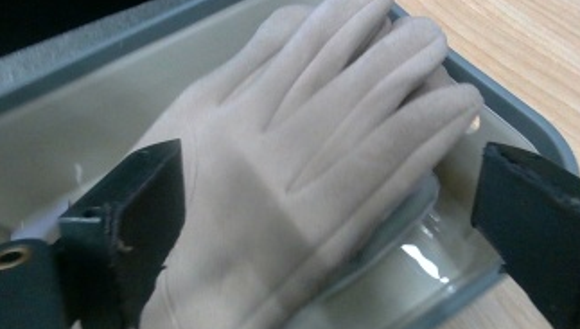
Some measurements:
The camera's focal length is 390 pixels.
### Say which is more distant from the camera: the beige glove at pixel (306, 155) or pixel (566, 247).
The beige glove at pixel (306, 155)

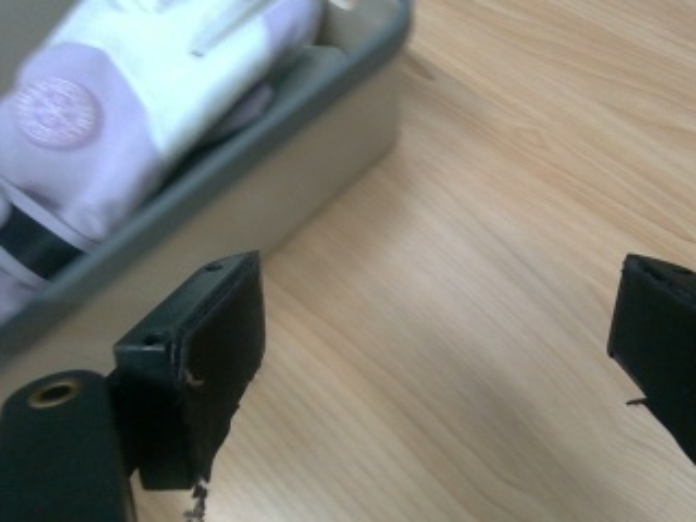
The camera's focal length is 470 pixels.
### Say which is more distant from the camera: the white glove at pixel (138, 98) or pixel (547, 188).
Pixel (547, 188)

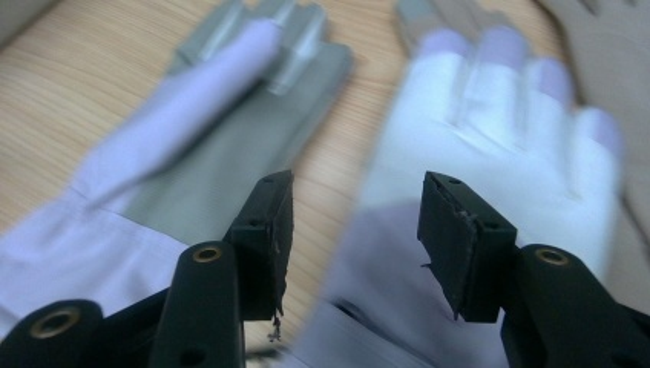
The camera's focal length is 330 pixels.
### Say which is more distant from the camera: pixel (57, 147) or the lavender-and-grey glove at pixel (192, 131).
Pixel (57, 147)

